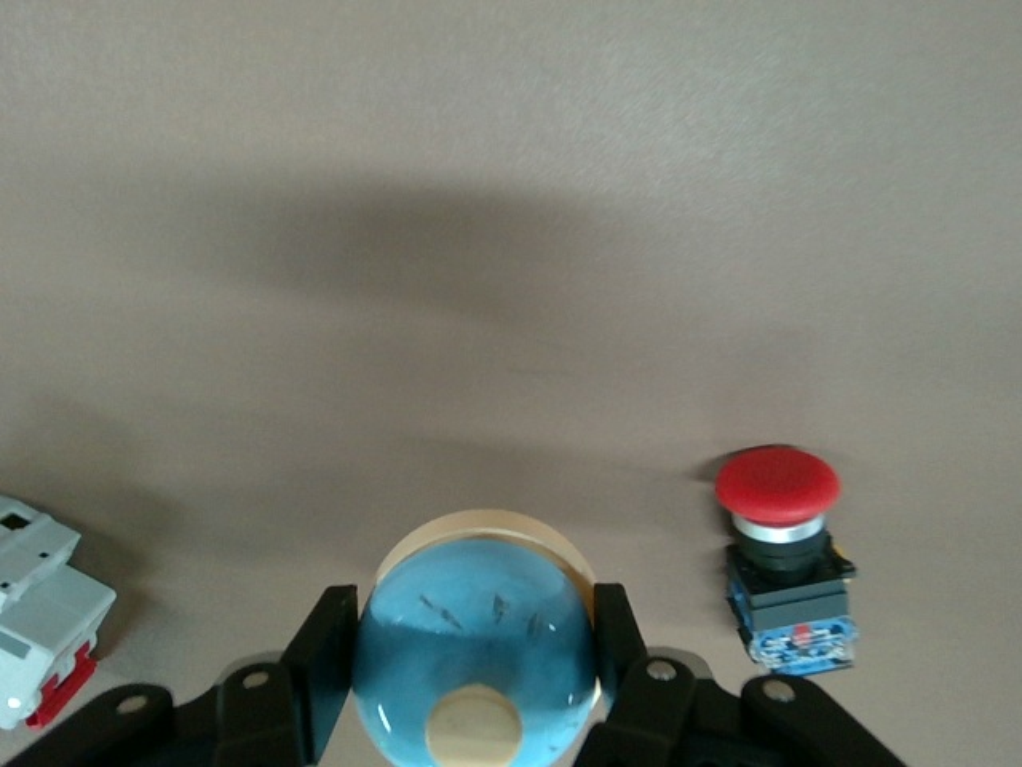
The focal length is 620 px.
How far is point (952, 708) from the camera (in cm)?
24.9
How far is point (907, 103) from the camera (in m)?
0.178
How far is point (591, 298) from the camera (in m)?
0.200
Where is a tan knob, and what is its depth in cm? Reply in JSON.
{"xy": [475, 729], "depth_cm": 12.3}
